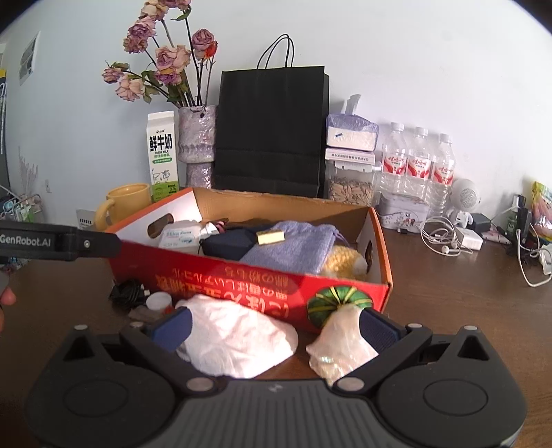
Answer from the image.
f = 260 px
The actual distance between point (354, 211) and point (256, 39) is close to 53.3 cm.
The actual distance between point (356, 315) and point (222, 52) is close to 72.6 cm.
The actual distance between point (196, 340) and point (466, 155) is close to 68.9 cm.
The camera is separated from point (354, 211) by 39.9 cm.
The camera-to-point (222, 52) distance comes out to 54.4 cm.
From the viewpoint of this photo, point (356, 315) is 18.0 cm away.
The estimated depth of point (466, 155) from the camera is 48.1 cm.
